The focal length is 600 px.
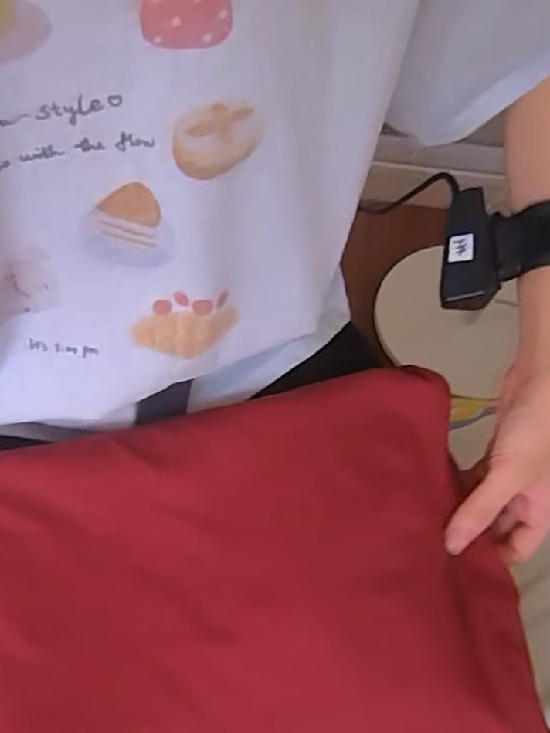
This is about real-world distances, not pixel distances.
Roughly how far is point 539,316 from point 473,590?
0.540 feet

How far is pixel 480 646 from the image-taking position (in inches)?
12.82

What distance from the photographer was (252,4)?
0.197 metres

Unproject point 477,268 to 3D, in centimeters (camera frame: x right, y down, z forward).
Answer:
(11.7, -5.4, 37.4)

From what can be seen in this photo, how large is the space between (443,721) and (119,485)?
0.213 m

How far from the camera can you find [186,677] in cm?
30.5

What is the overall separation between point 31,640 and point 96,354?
0.522 feet

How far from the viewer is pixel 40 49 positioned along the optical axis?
7.67 inches

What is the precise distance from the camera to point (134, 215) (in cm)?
24.9

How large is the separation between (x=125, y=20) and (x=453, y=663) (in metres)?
0.323

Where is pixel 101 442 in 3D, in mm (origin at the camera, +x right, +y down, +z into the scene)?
(-105, 48, 344)

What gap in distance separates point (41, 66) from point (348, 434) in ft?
0.800

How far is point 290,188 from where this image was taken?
0.864 feet

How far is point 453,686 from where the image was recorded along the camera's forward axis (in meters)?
0.306

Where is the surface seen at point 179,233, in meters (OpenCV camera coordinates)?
(-0.042, -0.053, 0.251)

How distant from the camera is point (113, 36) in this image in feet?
0.644

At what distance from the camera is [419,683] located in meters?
0.305

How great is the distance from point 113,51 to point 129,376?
0.151 meters
